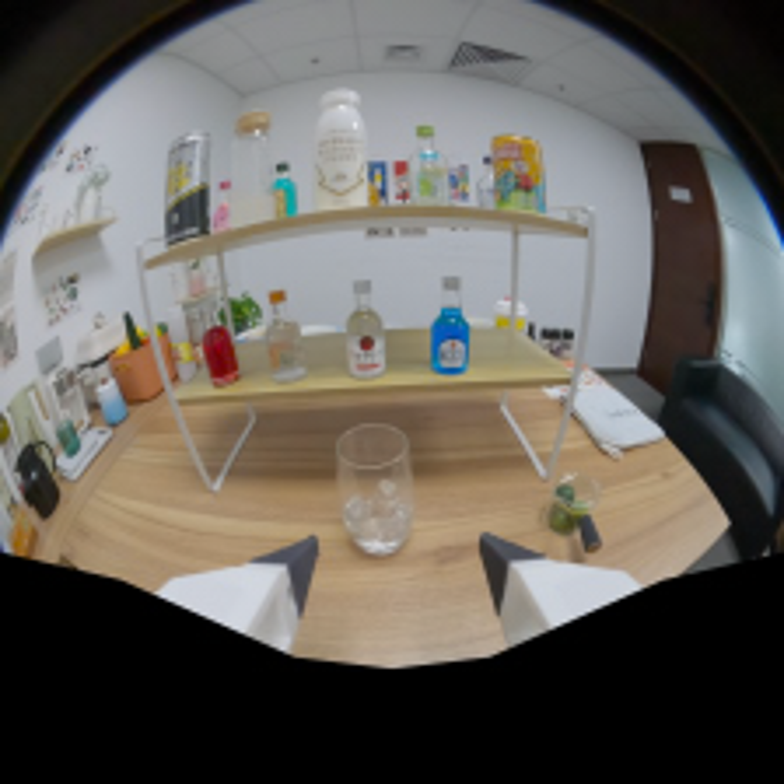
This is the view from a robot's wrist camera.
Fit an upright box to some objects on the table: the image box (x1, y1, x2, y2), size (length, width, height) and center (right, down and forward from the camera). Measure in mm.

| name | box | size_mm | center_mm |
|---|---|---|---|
| clear drinking glass | [336, 424, 413, 556] | [64, 63, 135] | [-14, 107, 285] |

